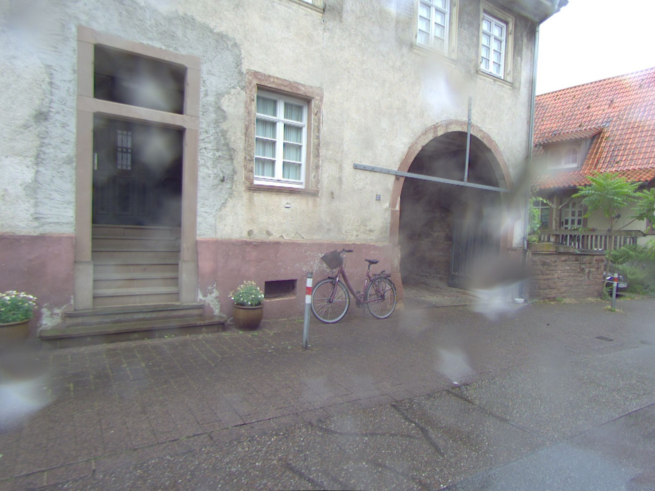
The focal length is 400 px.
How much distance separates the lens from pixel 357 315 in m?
7.07

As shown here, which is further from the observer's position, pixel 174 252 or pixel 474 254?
pixel 474 254

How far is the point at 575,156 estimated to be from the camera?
19028mm

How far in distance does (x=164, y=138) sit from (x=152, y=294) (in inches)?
117

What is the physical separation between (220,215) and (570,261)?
9.80 m

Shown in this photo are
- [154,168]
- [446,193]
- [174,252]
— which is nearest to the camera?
[174,252]

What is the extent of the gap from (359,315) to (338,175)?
241 centimetres

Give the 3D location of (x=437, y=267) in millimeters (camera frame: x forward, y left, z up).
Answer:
(11920, -3257, -629)

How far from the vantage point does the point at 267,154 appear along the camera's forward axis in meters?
6.55

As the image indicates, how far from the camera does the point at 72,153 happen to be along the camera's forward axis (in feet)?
16.2

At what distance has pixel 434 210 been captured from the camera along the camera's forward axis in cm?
1203

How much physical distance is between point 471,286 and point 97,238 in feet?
28.7

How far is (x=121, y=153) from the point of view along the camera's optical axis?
694 cm

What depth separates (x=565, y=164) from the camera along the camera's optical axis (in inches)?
767

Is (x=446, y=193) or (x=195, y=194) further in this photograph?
(x=446, y=193)

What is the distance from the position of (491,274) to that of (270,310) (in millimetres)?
6362

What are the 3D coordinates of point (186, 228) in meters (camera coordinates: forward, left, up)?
(5.73, 2.01, 0.24)

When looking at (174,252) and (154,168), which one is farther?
(154,168)

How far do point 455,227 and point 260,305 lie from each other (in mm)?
6863

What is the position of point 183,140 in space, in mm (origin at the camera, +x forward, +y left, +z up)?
(5623, 2011, 1406)

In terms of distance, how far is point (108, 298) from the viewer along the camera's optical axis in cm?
531

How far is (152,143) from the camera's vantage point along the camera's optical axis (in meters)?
7.08

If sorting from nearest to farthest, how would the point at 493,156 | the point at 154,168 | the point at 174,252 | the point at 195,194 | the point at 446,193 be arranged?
1. the point at 195,194
2. the point at 174,252
3. the point at 154,168
4. the point at 493,156
5. the point at 446,193
